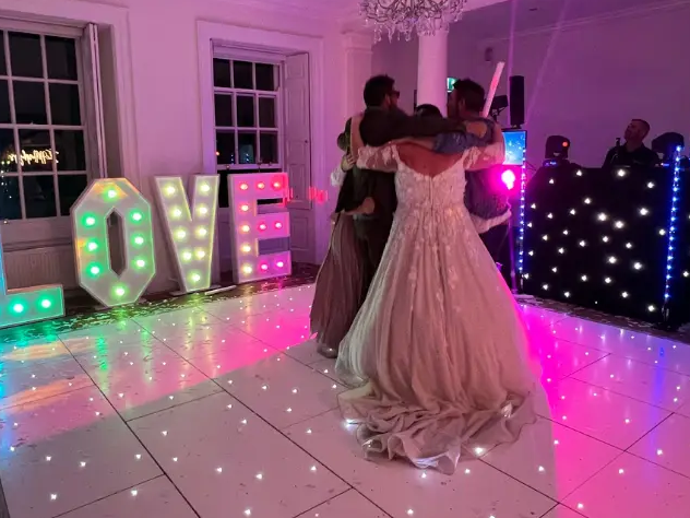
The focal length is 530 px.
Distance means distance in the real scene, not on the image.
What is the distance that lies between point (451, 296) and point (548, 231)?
231 centimetres

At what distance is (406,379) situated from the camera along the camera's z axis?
8.41 ft

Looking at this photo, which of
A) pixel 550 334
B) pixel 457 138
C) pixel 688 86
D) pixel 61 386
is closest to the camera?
pixel 457 138

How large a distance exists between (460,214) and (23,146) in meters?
3.66

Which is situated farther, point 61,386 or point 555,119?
point 555,119

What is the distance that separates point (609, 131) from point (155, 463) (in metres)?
6.25

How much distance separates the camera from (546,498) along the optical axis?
1.94m

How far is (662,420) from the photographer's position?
8.24 feet

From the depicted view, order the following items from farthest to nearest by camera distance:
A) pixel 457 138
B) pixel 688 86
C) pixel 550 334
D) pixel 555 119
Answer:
1. pixel 555 119
2. pixel 688 86
3. pixel 550 334
4. pixel 457 138

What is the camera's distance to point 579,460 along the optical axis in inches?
85.9

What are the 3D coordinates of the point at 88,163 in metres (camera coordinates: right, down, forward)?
(-2.24, -0.84, 4.52)

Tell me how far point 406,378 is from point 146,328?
217 centimetres

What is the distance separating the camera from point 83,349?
11.3 feet

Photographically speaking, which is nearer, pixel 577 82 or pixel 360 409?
pixel 360 409

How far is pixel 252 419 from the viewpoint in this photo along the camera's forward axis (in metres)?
2.52

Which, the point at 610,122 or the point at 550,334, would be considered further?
the point at 610,122

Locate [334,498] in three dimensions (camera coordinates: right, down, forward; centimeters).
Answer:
(-4, 86, 195)

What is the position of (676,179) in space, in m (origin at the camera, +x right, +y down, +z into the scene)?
(2.25, -0.55, 3.64)

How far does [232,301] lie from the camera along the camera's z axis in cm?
452

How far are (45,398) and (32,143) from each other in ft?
8.15

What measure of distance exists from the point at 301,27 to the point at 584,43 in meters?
3.50

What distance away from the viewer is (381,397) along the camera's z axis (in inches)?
102

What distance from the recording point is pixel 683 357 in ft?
10.7
